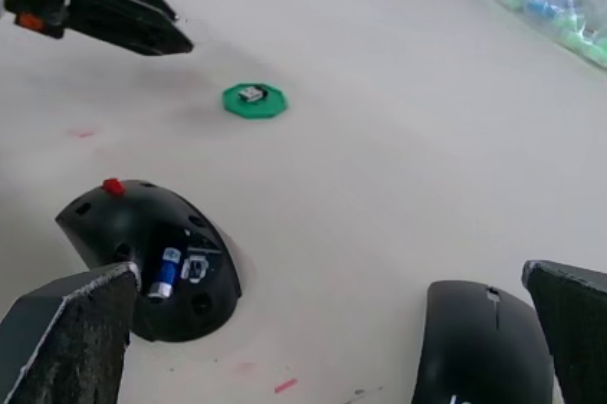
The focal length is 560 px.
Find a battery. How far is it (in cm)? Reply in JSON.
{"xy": [160, 291], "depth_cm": 24.5}
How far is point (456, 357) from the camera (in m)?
0.224
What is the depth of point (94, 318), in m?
0.080
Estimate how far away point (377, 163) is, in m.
0.368
